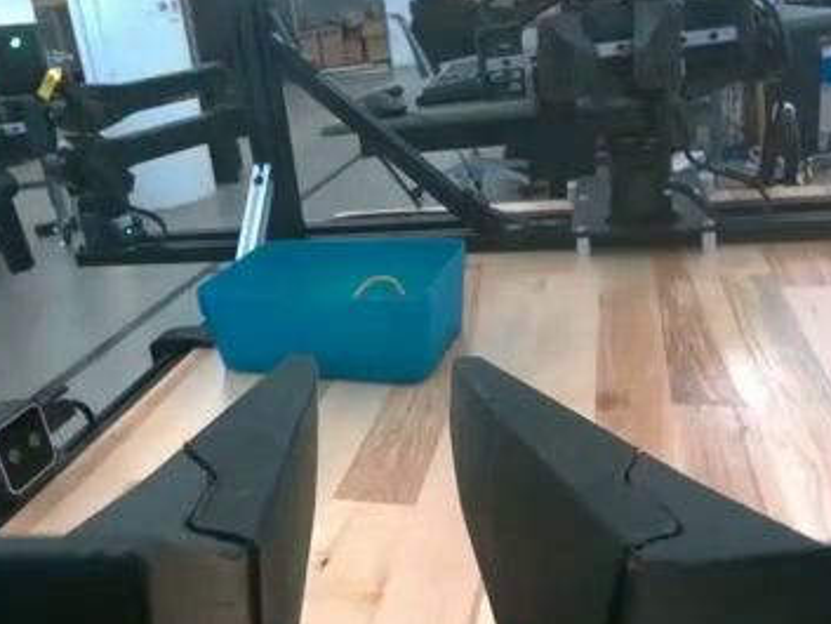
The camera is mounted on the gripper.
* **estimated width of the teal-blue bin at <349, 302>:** 19.1 centimeters.
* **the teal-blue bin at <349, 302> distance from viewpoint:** 51.8 centimeters.
